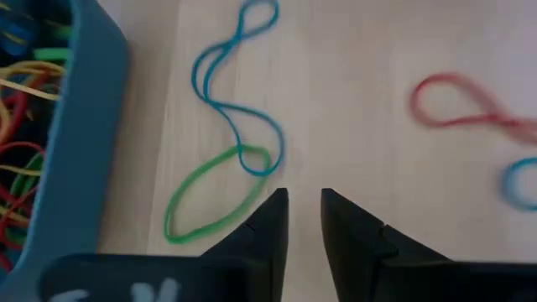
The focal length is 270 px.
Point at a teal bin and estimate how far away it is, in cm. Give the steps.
Pixel: (70, 197)
Edges: (48, 263), (109, 17)
Size in the image = sqrt((109 - 48)^2 + (263 - 17)^2) = 253 px
True size ≈ 13.8 cm
Depth = focal length * true size / size in the image = 270 * 13.8 / 253 = 14.7 cm
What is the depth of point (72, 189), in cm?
14.0
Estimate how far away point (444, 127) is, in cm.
14.3
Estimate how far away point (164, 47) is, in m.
0.19
